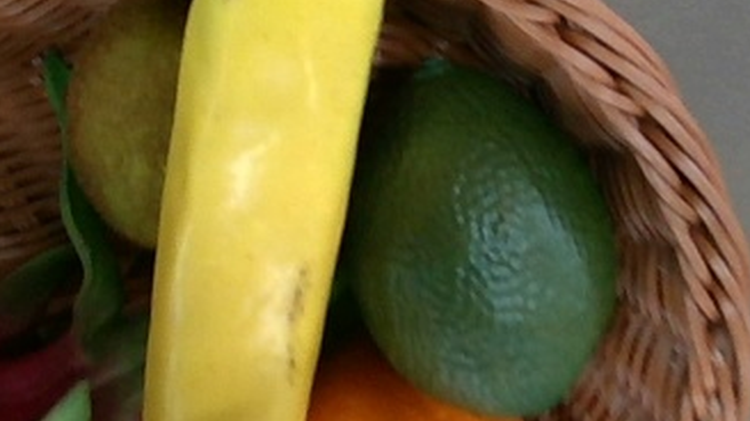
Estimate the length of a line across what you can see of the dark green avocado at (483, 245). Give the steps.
True size ≈ 7.5 cm
Endpoints: (463, 407), (504, 82)
Apparent size = √((504 - 463)² + (407 - 82)²) = 328 px
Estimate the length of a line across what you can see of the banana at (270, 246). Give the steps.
True size ≈ 3.8 cm
Endpoints: (158, 227), (336, 257)
Apparent size = √((336 - 158)² + (257 - 227)²) = 181 px
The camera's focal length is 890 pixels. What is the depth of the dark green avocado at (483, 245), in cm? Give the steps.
Distance from the camera = focal length × true size / apparent size = 890 × 7.5 / 328 = 20.4 cm
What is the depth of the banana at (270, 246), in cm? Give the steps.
Distance from the camera = focal length × true size / apparent size = 890 × 3.8 / 181 = 18.7 cm
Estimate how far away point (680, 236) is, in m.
0.191
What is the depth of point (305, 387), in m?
0.200
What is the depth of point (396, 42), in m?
0.234
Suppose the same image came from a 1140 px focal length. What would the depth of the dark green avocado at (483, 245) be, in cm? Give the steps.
Distance from the camera = focal length × true size / apparent size = 1140 × 7.5 / 328 = 26.1 cm
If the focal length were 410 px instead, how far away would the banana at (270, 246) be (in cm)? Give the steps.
Distance from the camera = focal length × true size / apparent size = 410 × 3.8 / 181 = 8.6 cm
